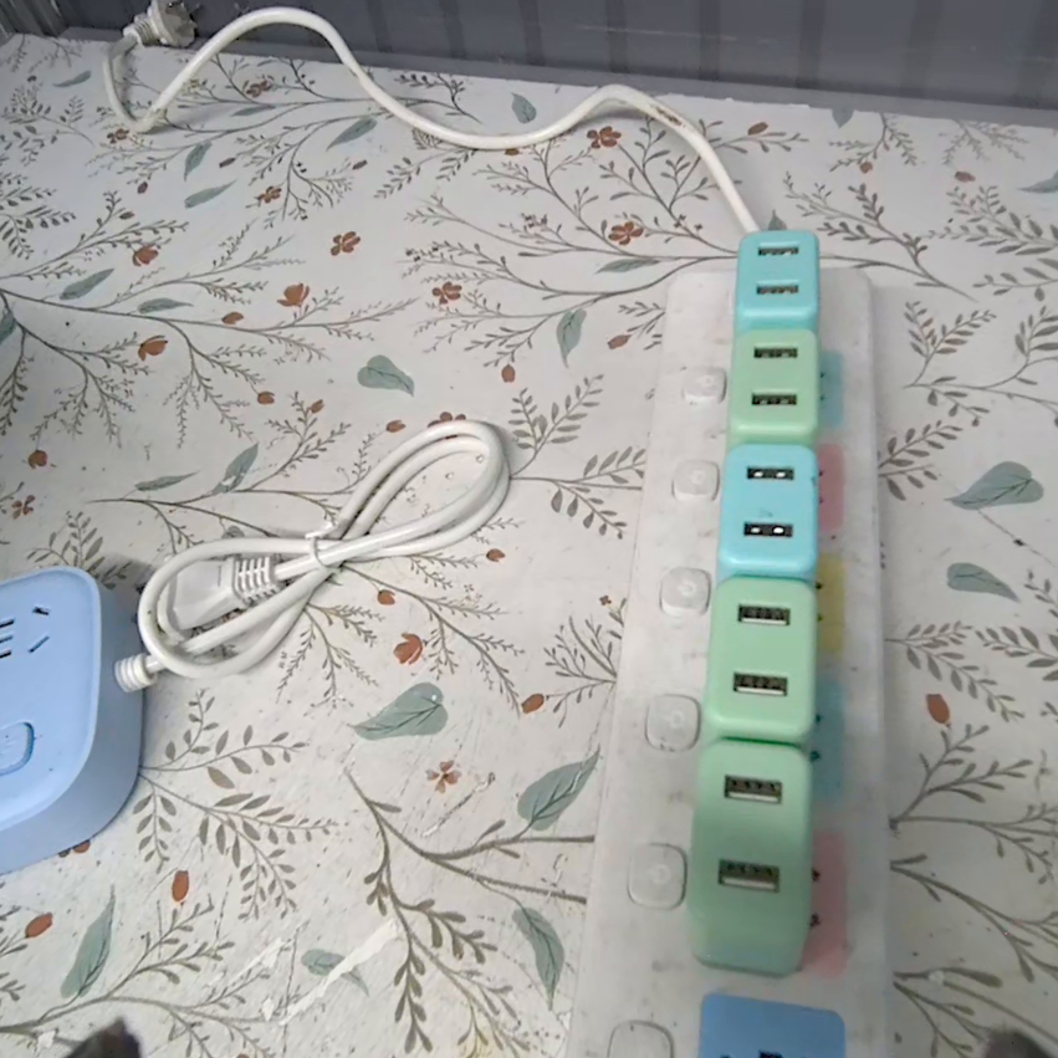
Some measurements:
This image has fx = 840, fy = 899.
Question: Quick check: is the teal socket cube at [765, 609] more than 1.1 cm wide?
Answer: Yes.

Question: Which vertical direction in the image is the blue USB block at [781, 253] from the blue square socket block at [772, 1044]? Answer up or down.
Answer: up

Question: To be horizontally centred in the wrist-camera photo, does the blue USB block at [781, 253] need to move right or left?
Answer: left

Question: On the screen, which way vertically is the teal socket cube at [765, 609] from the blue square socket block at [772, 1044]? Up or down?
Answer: up

